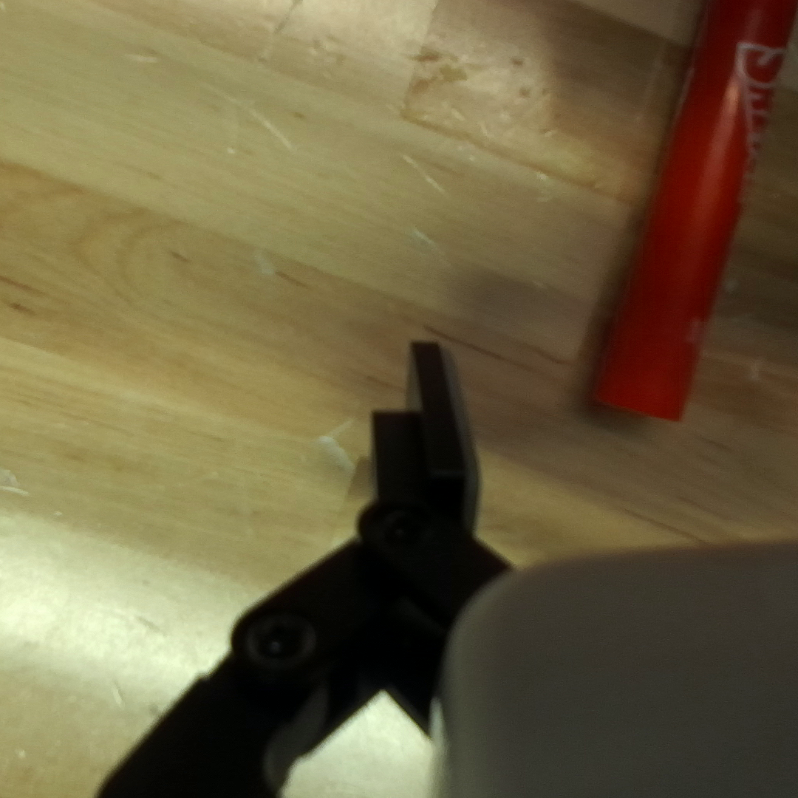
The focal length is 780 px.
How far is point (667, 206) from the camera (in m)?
0.16
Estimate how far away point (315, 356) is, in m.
0.17
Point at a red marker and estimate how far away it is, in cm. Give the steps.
Location: (691, 237)
Endpoints: (654, 190), (740, 214)
Apparent size = sqrt((740 - 654)**2 + (214 - 190)**2) = 89 px
Physical size ~ 1.8 cm
Distance = focal length * physical size / apparent size = 780 * 1.8 / 89 = 15.8 cm
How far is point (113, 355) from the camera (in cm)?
16.7
